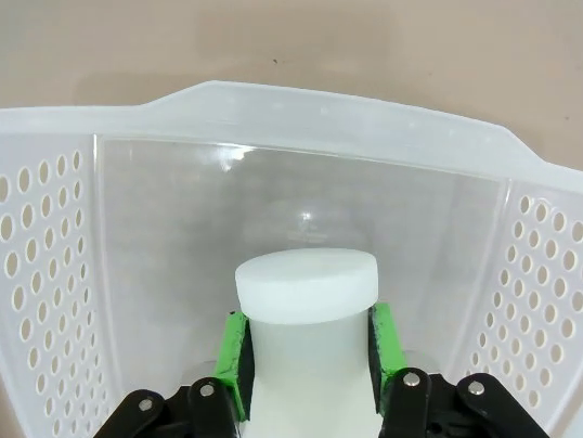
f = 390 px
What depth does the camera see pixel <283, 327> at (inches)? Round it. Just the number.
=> 5
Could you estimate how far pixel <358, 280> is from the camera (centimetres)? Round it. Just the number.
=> 13
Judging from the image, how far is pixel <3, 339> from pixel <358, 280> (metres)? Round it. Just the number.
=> 0.12
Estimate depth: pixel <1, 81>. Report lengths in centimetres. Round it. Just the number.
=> 14
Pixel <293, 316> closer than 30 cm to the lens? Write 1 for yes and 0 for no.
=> 1
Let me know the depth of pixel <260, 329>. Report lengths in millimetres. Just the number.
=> 135
